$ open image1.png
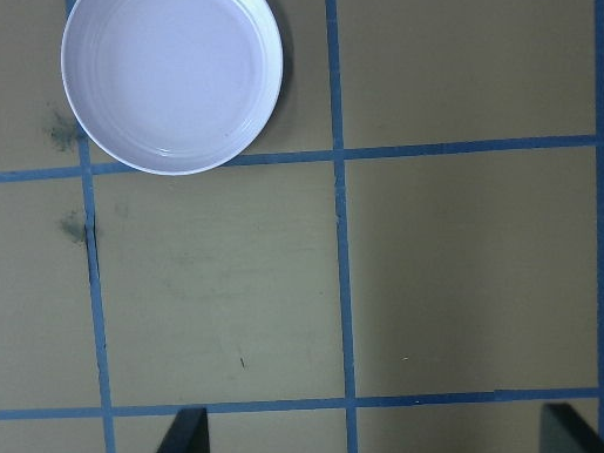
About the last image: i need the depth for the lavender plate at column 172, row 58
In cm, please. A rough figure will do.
51 centimeters
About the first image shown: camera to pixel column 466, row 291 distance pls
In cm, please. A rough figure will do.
51 centimeters
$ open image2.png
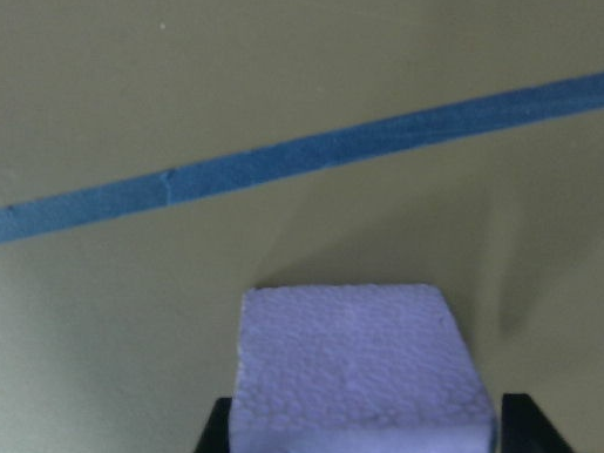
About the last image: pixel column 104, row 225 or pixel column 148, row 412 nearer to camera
pixel column 104, row 225
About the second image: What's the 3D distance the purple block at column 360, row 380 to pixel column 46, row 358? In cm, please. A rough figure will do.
11 centimeters
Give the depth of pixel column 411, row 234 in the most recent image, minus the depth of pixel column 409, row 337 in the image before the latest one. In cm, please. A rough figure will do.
-36 centimeters
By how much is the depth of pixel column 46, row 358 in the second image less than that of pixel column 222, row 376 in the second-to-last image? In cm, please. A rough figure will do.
36 centimeters
